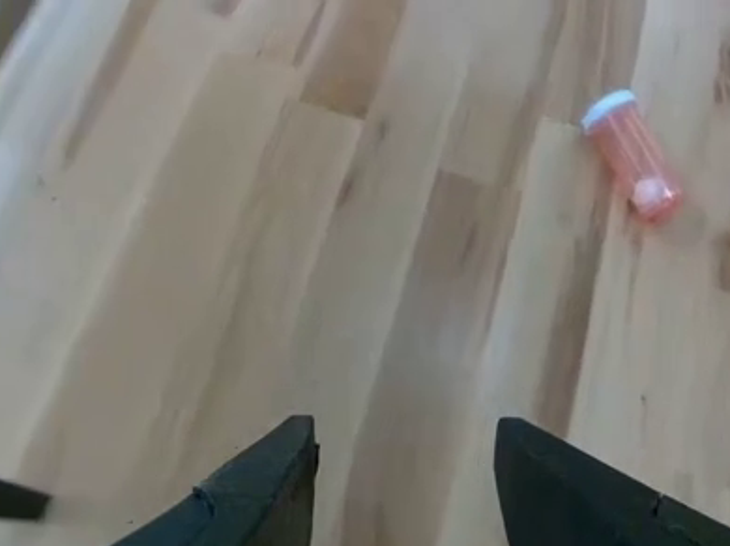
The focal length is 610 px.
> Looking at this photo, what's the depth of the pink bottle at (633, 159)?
29.5 centimeters
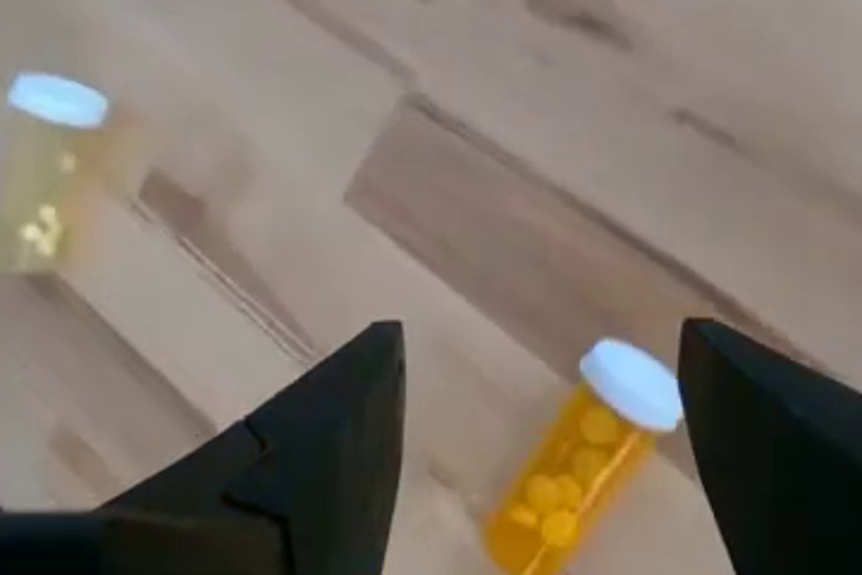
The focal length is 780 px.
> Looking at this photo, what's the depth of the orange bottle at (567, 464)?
19.7 centimeters
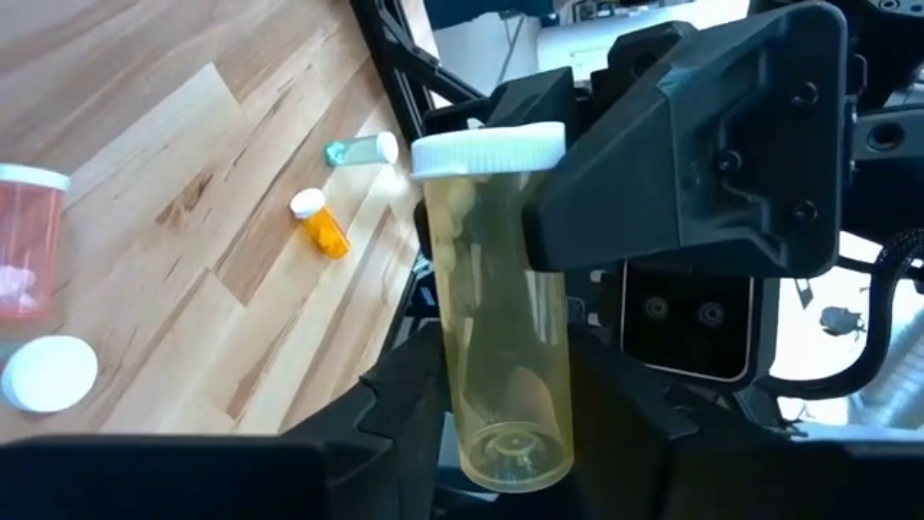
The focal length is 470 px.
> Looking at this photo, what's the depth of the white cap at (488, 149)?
8.0 centimeters
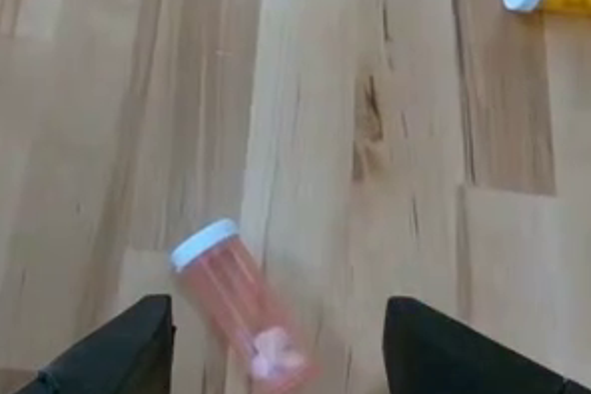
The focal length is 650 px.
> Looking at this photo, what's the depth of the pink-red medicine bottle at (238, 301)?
24.5 centimeters
